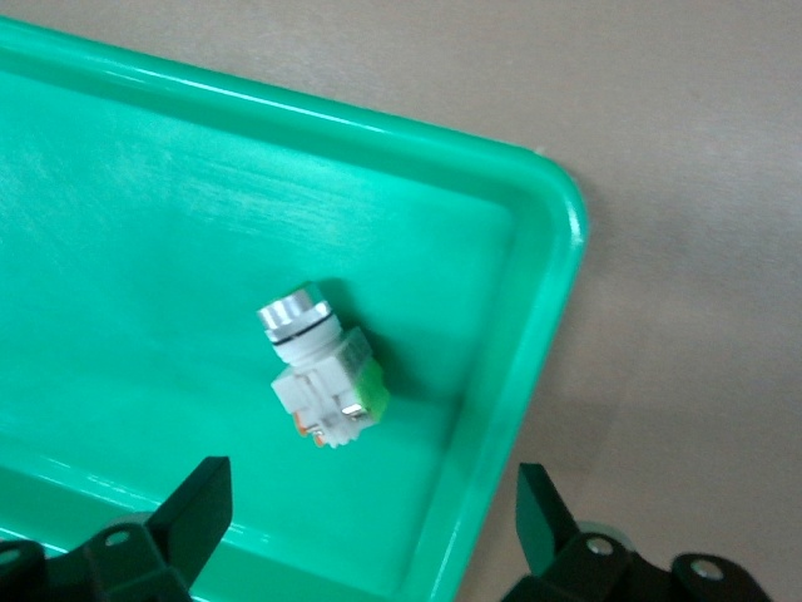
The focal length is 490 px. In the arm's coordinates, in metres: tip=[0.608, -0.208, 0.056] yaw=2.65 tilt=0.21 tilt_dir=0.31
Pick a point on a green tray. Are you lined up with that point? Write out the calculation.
Green tray: pixel (173, 195)
Going straight down, the gripper lands at: (400, 414)
Offset right in the image ≈ -0.096 m
Offset up in the image ≈ 0.098 m
Image right, in the arm's axes = (cos(yaw), sin(yaw)) = (cos(2.65), sin(2.65)) = (-0.882, 0.472)
Image up, in the arm's axes = (-sin(yaw), cos(yaw)) = (-0.472, -0.882)
Move = offset right * image right + offset up * image up = -0.096 * (-0.882, 0.472) + 0.098 * (-0.472, -0.882) = (0.038, -0.132) m
Target = tip + move = (0.608, -0.208) + (0.038, -0.132) = (0.646, -0.340) m
Length of the move = sqrt(0.038^2 + (-0.132)^2) = 0.137 m
Lined up (within 0.02 m)? 0.137 >= 0.02, so no
